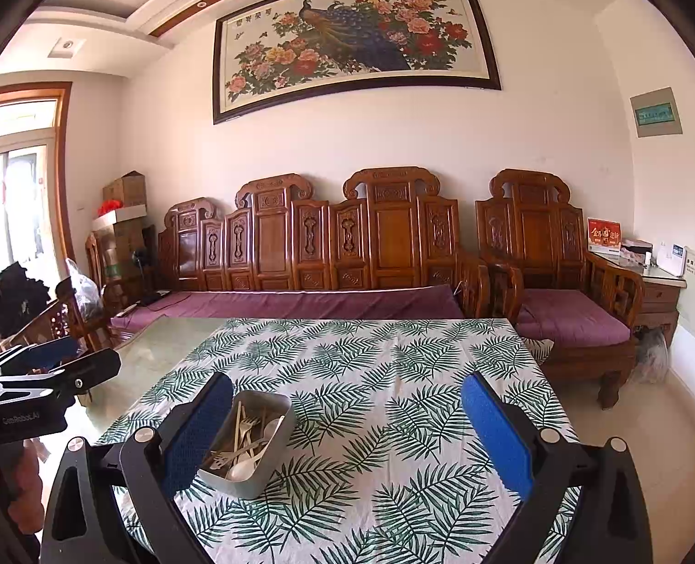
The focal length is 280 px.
[request] How far apart are the tin @ (x=252, y=485) and the cloth @ (x=395, y=401) in real space, point to point?
[A] 8 centimeters
[B] 32 centimeters
[C] 20 centimeters
[D] 13 centimeters
[reply] B
[request] Need depth of the cloth @ (x=395, y=401) from the camera.
[A] 52 centimeters
[B] 32 centimeters
[reply] A
[request] Depth ordering question: the spot at pixel (x=363, y=531) in front of the tin @ (x=252, y=485) relative to the camera?
[A] Yes
[B] No
[reply] A
[request] What's the camera's distance to the spot at pixel (x=321, y=237)?
[A] 91 centimeters
[B] 156 centimeters
[reply] B
